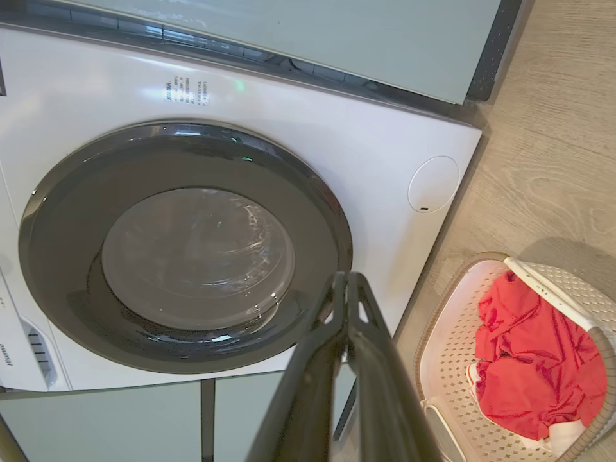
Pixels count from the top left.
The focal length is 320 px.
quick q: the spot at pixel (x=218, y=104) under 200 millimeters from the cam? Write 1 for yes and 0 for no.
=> 0
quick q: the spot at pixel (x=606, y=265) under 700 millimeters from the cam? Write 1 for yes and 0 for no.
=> 1
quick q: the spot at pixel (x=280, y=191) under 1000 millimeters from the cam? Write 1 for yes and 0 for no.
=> 1
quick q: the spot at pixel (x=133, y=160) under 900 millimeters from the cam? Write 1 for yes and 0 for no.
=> 1
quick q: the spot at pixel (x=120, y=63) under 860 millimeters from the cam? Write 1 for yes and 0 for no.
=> 1
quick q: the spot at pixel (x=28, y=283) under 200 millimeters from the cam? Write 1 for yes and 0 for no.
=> 0
